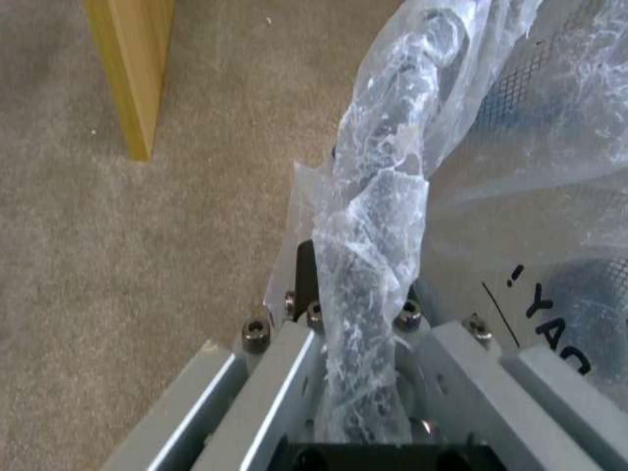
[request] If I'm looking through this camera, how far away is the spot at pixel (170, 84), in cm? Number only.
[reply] 51.3
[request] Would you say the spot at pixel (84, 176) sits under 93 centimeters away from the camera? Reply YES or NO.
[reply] YES
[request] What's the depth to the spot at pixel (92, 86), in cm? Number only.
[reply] 48.5
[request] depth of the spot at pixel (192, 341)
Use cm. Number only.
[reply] 35.2
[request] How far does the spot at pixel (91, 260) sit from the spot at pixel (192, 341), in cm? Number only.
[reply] 14.3
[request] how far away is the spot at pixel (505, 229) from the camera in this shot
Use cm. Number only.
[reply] 22.1
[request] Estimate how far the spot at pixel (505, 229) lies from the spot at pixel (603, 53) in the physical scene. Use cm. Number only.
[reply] 9.2
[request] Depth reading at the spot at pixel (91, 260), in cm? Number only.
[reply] 37.1
